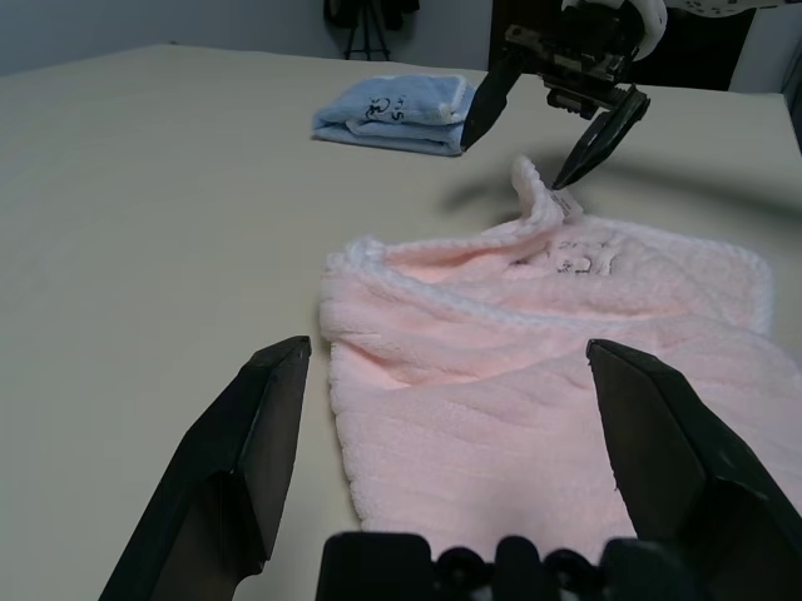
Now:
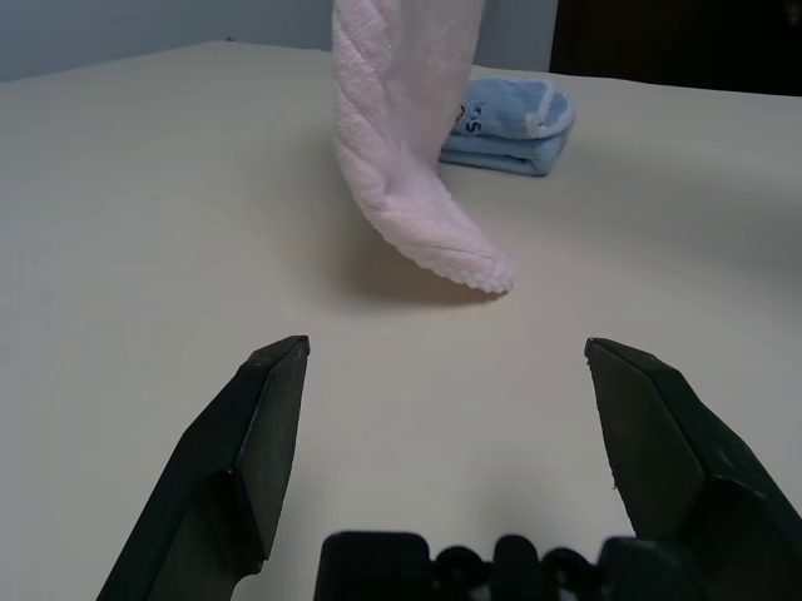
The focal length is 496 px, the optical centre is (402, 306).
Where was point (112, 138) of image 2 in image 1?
[58, 136]
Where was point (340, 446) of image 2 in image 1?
hidden
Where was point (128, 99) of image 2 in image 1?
[68, 99]
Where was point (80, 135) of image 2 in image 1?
[25, 135]
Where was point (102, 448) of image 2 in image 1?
[90, 383]
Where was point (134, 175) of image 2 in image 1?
[86, 170]
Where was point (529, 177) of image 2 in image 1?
[447, 157]
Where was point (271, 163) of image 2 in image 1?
[216, 155]
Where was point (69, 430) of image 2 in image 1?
[60, 373]
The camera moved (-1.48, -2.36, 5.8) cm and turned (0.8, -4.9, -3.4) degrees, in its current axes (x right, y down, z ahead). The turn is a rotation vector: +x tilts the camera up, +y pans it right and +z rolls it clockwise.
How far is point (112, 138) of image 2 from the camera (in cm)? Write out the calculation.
Match in image 1: (58, 136)
Lens distortion: small
Corrected for the turn = (58, 136) rotated by (-0.8, 4.9, 3.4) degrees = (128, 135)
Disparity in x = 128 - 112 = 16 px
Pixels from centre = 128 - 402 = -274 px
Depth = (focal length * move right - pixels from centre * move ahead) / disparity = (496 * (-1.48) - (-274) * 5.8) / 16 = (-734.08 - (-1589.2)) / 16 = 855.12 / 16 = 53.4 cm
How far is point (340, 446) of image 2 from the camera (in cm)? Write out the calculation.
Match in image 1: hidden, so can't triangulate
Estimated depth ~ 19.2 cm
